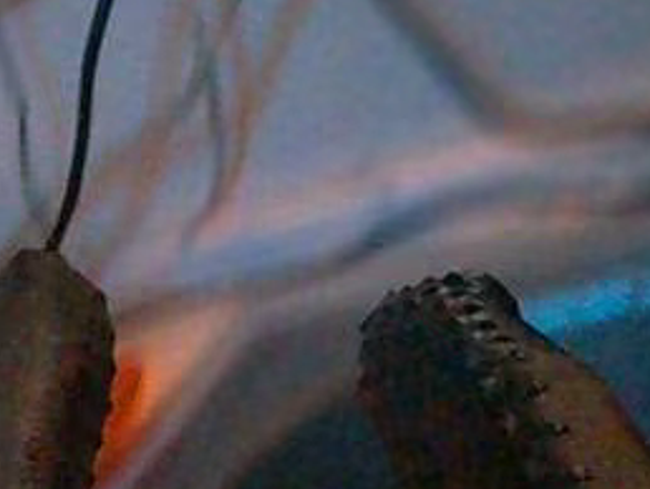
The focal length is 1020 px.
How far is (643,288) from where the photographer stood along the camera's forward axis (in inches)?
15.38

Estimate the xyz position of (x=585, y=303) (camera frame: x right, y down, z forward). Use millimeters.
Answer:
(97, 22, 399)

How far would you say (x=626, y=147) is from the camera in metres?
0.446

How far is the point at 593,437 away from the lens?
0.074 meters

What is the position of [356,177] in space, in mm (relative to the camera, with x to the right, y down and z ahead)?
(14, -34, 507)

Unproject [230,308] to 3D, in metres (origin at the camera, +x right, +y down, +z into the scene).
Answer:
(-0.049, 0.032, 0.509)

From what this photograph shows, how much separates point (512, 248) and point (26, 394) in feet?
1.306

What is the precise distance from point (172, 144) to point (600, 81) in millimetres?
215

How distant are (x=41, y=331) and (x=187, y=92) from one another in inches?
17.47

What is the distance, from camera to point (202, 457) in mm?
383

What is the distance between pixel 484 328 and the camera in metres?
0.087

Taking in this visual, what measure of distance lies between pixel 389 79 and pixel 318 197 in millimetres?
74

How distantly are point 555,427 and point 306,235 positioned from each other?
447 millimetres

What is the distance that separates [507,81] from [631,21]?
56 mm

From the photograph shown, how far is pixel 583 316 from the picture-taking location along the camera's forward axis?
0.399 m

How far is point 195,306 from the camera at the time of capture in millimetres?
528

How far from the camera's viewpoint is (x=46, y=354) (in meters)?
0.076

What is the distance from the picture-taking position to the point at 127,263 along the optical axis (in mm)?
564
